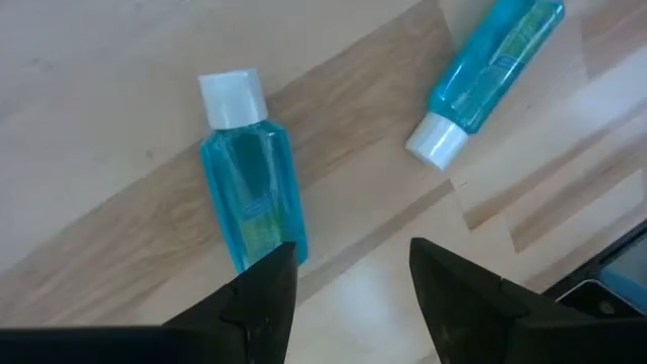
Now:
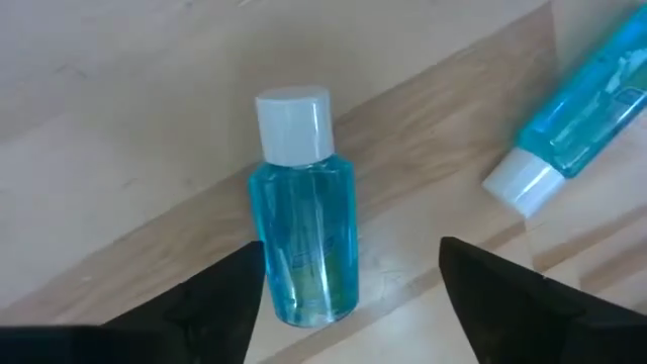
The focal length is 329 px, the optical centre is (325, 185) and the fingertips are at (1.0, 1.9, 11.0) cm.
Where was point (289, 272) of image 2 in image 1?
[241, 225]
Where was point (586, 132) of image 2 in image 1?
[479, 95]
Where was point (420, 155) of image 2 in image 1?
[349, 123]
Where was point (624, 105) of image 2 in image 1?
[504, 70]
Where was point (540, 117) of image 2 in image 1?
[443, 83]
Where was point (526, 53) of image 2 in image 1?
[426, 32]
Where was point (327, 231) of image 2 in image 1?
[268, 185]
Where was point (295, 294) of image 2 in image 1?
[247, 245]
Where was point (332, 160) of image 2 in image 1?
[266, 124]
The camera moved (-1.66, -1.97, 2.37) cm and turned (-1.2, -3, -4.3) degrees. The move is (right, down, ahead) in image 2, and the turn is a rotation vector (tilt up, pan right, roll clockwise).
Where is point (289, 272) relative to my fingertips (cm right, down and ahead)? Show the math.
Same point in image 1: (241, 225)
Lens distortion: small
With the camera's turn undone = (241, 225) rotated by (1.2, 3, 4.3) degrees = (257, 212)
Shift in y = 212 - 272 = -60 px
Pixels from centre = 212 - 185 = 27 px
Depth = (focal length · move down - pixels from centre · move ahead) / shift = (329 · (-1.97) - 27 · 2.37) / (-60) = (-648.13 - 63.99) / (-60) = -712.12 / (-60) = 11.9 cm
Right of the camera = (x - centre x) · depth / focal length = (289 - 325) · 11.9 / 329 = -1.3 cm
Down from the camera = (y - centre y) · depth / focal length = (272 - 185) · 11.9 / 329 = 3.1 cm
From the fingertips = (right, down, depth) - fingertips = (-1.3, 3.1, 11.9) - (1.0, 1.9, 11.0) = (-2.3, 1.2, 0.9) cm
Between the fingers? maybe
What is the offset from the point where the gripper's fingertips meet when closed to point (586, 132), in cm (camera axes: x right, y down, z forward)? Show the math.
Same point in image 1: (479, 95)
Lens distortion: small
With the camera's turn undone = (479, 95) rotated by (1.2, 3, 4.3) degrees = (508, 98)
Shift in x = 508 - 586 = -78 px
Pixels from centre = 508 - 325 = 183 px
Depth = (focal length · move right - pixels from centre · move ahead) / shift = (329 · (-1.66) - 183 · 2.37) / (-78) = (-546.14 - 433.71) / (-78) = -979.85 / (-78) = 12.6 cm
Right of the camera ≈ 10.2 cm
Down from the camera ≈ -2.0 cm
From the fingertips = (right, down, depth) - fingertips = (10.2, -2.0, 12.6) - (1.0, 1.9, 11.0) = (9.2, -3.9, 1.6) cm
Between the fingers? no
